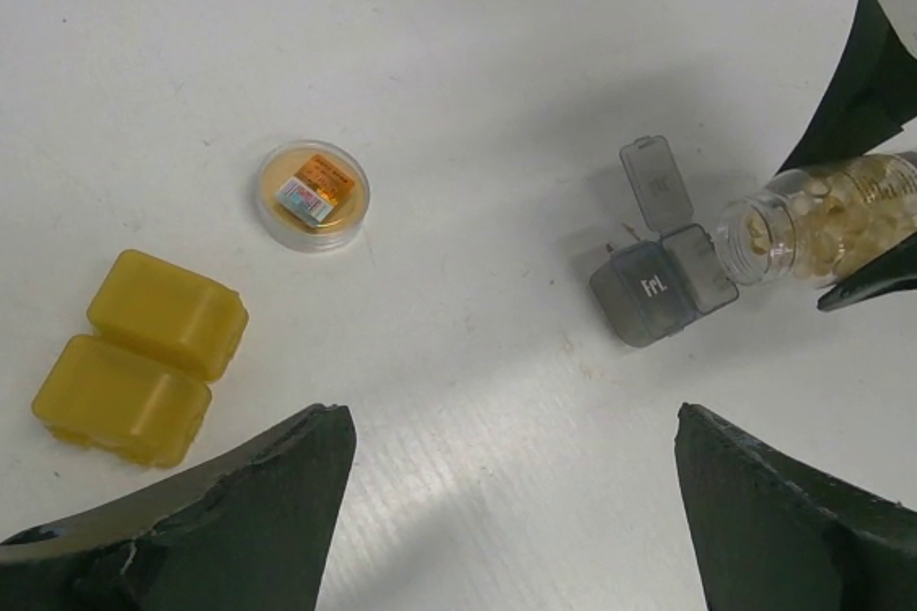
From the viewpoint of this photo, the yellow box @ (x=111, y=400) is 0.176m away.
From the viewpoint of this photo, the round bottle cap is 0.226m away.
From the image, the width of the round bottle cap is estimated at 0.039m.
In the real scene, the round bottle cap @ (x=310, y=188) and the yellow box @ (x=111, y=400) are separated by 0.096m, point to point.
To grasp the yellow box @ (x=111, y=400), the gripper must open about 0.027m.
